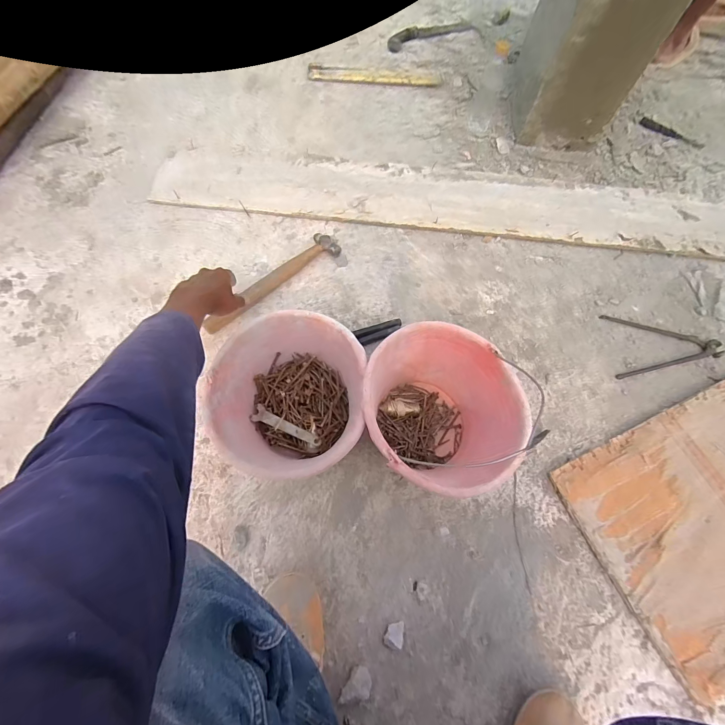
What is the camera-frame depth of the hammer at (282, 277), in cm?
71.9
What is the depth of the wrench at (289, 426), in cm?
57.8
